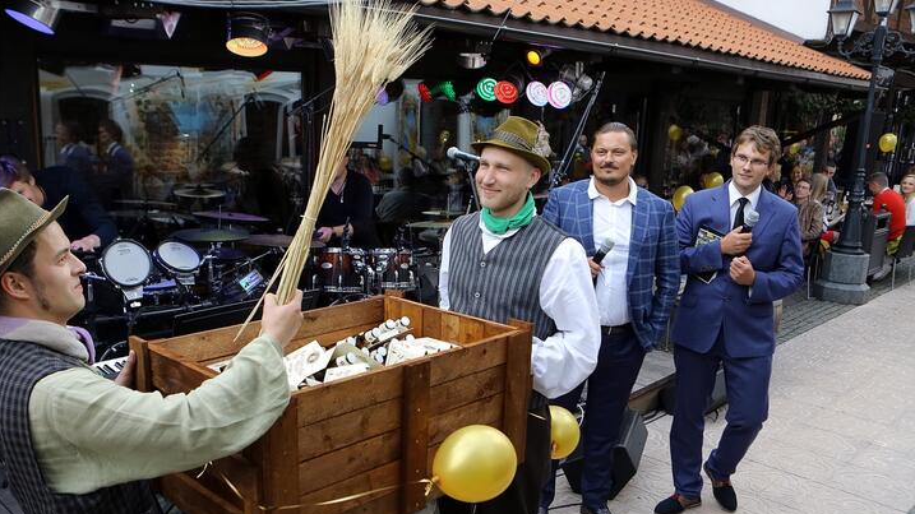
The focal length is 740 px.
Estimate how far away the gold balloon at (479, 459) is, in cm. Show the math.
Edge pixels: (432, 463), (517, 463)
Actual size ≈ 22.7 cm
Apparent size = 517 - 432 = 85 px
Distance from the camera = focal length × actual size / apparent size = 740 × 22.7 / 85 = 197.6 cm
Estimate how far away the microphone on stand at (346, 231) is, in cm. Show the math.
Edge pixels: (349, 218), (344, 247)
Actual size ≈ 26.8 cm
Apparent size = √((349 - 344)² + (247 - 218)²) = 29 px
Distance from the camera = focal length × actual size / apparent size = 740 × 26.8 / 29 = 683.9 cm
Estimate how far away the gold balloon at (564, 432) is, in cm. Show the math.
Edge pixels: (559, 406), (560, 460)
Actual size ≈ 21.1 cm
Apparent size = √((560 - 559)² + (460 - 406)²) = 54 px
Distance from the camera = focal length × actual size / apparent size = 740 × 21.1 / 54 = 289.1 cm
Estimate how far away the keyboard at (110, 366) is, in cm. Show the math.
Edge pixels: (91, 367), (128, 359)
Actual size ≈ 15.9 cm
Apparent size = √((128 - 91)² + (367 - 359)²) = 38 px
Distance from the camera = focal length × actual size / apparent size = 740 × 15.9 / 38 = 309.6 cm
